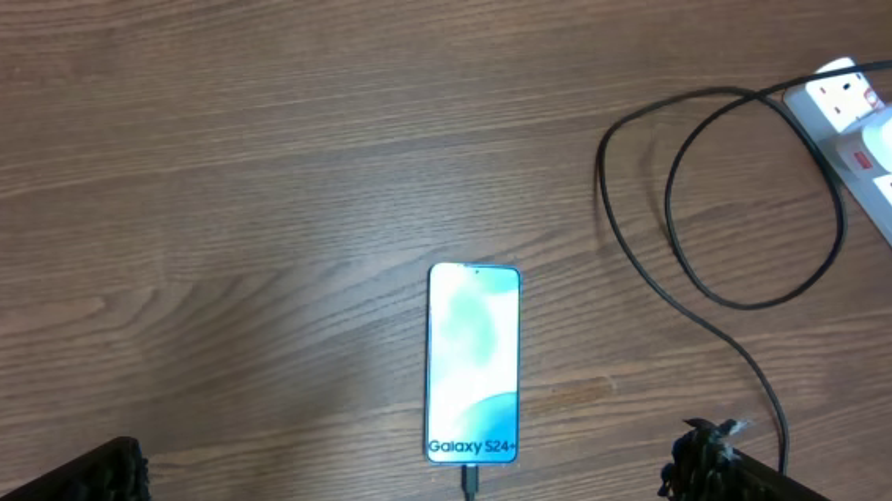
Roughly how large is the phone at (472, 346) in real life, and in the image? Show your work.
Real span ~ 15.7 cm
Opposite edges: (470, 462), (474, 265)
Span in the image = sqrt((474 - 470)**2 + (462 - 265)**2) = 197 px
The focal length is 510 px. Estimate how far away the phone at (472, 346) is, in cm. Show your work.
Depth = focal length * real span / span in the image = 510 * 15.7 / 197 = 40.6 cm
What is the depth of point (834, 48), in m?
0.494
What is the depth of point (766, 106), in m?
0.478
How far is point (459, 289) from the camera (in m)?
0.414
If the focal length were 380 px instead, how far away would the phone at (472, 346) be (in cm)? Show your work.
Depth = focal length * real span / span in the image = 380 * 15.7 / 197 = 30.3 cm
